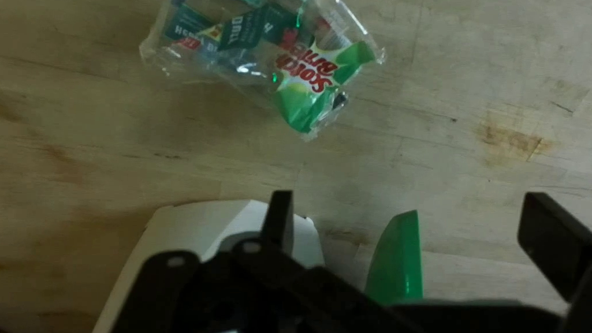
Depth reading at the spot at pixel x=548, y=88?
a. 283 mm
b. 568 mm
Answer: a
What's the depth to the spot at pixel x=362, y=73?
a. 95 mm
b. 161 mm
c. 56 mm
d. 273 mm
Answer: d
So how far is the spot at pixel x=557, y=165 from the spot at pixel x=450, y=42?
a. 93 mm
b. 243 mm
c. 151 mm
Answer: c
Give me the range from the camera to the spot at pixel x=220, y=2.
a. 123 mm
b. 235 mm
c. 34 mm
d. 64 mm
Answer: b
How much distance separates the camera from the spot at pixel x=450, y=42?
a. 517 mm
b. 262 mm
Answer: b
